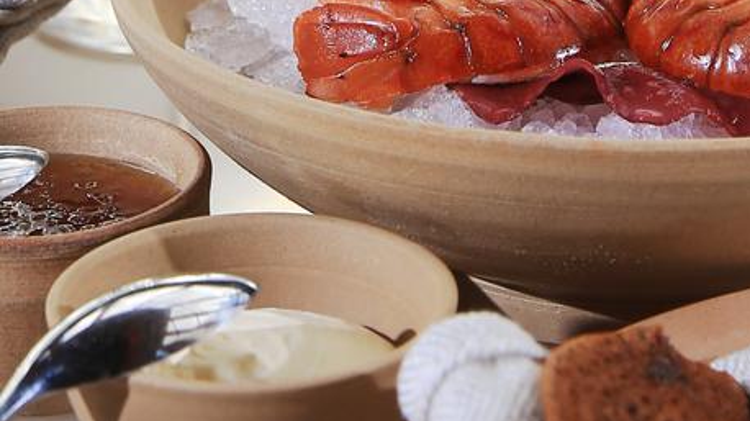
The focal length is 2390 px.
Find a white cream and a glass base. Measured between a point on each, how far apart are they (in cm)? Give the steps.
White cream: at (275, 348), depth ≈ 53.2 cm
Glass base: at (89, 20), depth ≈ 81.4 cm
Difference across the image ≈ 12.4 cm
Depth difference = 81.4 - 53.2 = 28.2 cm
Straight-line distance = √(difference across the image² + depth difference²) = √(12.4² + 28.2²) = 30.8 cm
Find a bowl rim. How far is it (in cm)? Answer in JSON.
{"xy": [251, 218], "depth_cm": 56.7}
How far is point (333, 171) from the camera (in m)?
0.575
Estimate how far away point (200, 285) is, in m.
0.536
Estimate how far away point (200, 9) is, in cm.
69.3
